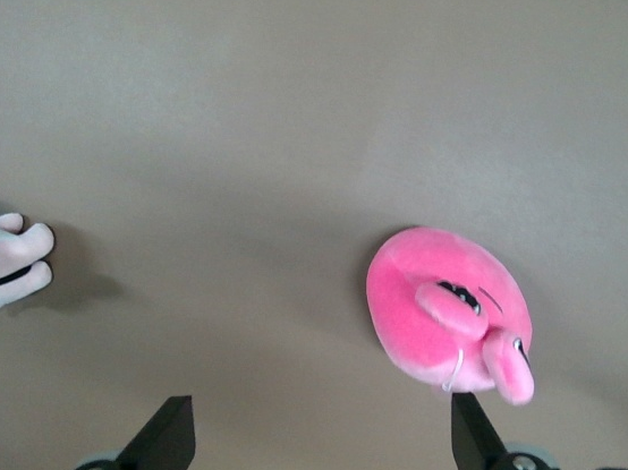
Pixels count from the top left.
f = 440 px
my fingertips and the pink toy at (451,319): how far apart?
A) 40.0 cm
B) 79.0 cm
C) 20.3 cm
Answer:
C
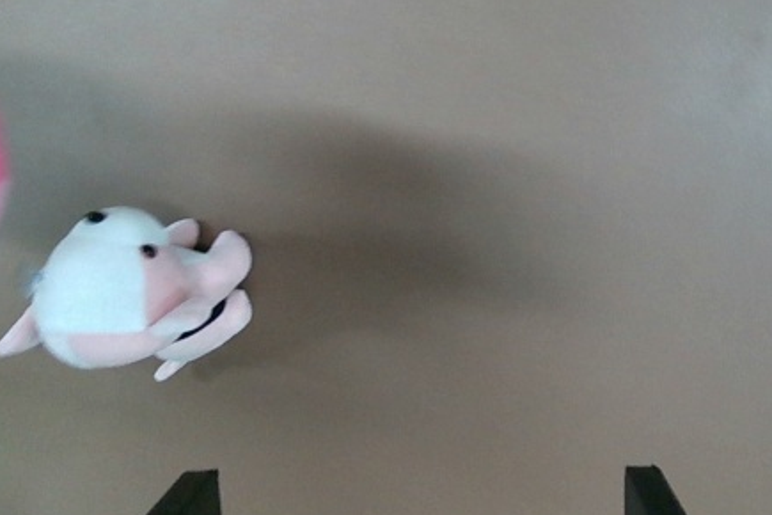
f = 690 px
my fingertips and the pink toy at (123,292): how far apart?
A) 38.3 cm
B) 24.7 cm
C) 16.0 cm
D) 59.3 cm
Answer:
A
